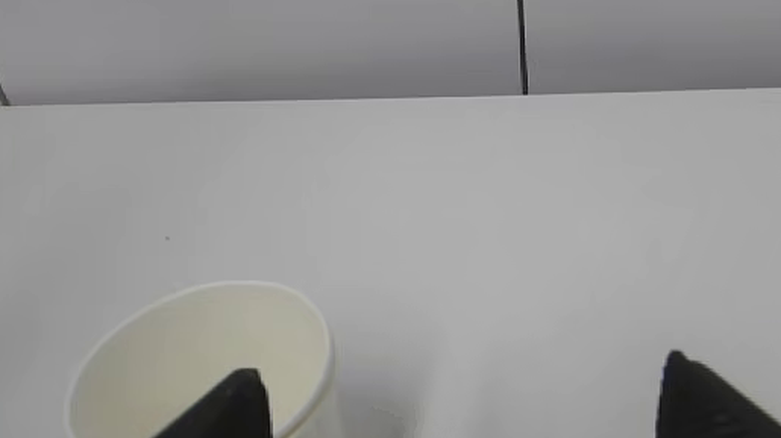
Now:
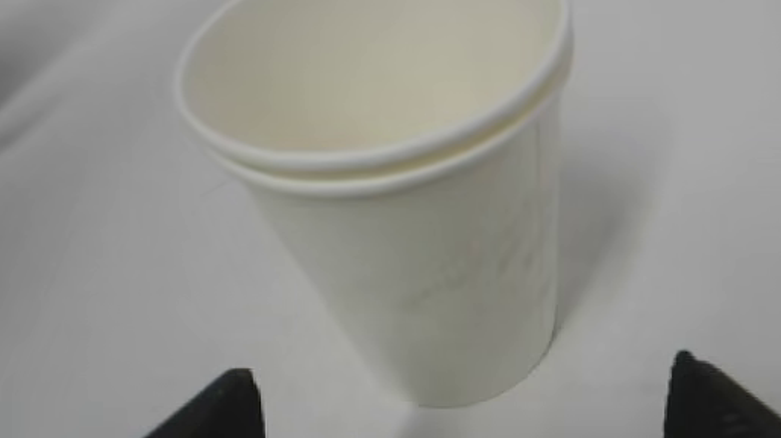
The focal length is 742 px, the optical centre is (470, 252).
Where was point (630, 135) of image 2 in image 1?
[410, 361]
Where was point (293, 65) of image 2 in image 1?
[148, 378]
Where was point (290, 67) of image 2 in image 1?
[146, 379]
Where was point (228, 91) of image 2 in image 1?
[104, 415]
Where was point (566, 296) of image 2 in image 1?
out of view
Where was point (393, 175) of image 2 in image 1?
out of view
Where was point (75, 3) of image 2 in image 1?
out of view
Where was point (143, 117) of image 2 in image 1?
out of view
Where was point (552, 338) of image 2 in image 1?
out of view
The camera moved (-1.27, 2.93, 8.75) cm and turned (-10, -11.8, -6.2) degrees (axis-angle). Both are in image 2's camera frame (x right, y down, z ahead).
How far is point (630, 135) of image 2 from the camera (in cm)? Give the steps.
Same point in image 1: (410, 361)
Lens distortion: small
Without the rotation = (410, 361) rotated by (10, 11.8, 6.2) degrees = (559, 232)
Shift in y = 232 - 135 = 97 px
Pixels from centre = 232 - 252 = -20 px
Depth = (focal length × move down - pixels from centre × move ahead) / shift = (742 × 2.93 - (-20) × 8.75) / 97 = (2174.06 - (-175)) / 97 = 2349.06 / 97 = 24.2 cm
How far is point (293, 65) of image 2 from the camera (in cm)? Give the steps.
Same point in image 1: (148, 378)
Lens distortion: small
Without the rotation = (148, 378) rotated by (10, 11.8, 6.2) degrees = (315, 218)
Shift in y = 218 - 65 = 153 px
Pixels from centre = 218 - 252 = -34 px
Depth = (focal length × move down - pixels from centre × move ahead) / shift = (742 × 2.93 - (-34) × 8.75) / 153 = (2174.06 - (-297.5)) / 153 = 2471.56 / 153 = 16.2 cm
